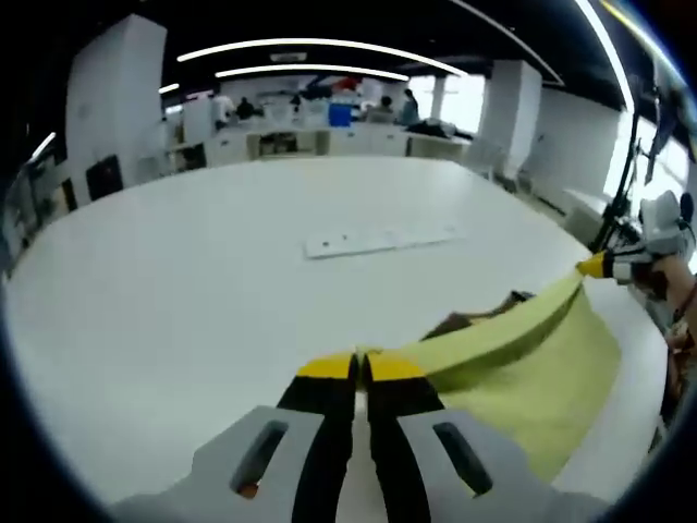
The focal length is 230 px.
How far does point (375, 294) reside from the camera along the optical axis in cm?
25.4

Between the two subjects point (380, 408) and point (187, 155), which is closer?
point (380, 408)

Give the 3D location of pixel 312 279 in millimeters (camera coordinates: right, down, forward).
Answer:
(-53, 28, 265)

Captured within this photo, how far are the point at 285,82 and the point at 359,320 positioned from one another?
22.146 ft

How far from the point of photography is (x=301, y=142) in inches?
160.26

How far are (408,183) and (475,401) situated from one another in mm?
553

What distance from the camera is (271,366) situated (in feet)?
0.560

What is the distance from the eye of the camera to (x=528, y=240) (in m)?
0.403

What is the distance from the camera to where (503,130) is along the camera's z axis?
3.062 meters

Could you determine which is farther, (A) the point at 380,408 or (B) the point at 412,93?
(B) the point at 412,93

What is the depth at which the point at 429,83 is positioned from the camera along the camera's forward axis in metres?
4.658

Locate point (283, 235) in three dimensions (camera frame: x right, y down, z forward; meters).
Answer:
(-0.111, -0.030, 0.336)

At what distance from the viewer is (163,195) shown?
471 millimetres

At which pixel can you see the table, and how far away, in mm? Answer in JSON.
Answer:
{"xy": [163, 294], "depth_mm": 211}

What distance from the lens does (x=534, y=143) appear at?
10.089 ft

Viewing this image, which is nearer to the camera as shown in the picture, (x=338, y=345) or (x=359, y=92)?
(x=338, y=345)

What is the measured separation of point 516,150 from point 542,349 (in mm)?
4312

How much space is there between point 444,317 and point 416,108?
5.061 meters

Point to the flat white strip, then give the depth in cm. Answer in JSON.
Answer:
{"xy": [382, 239], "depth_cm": 34.7}
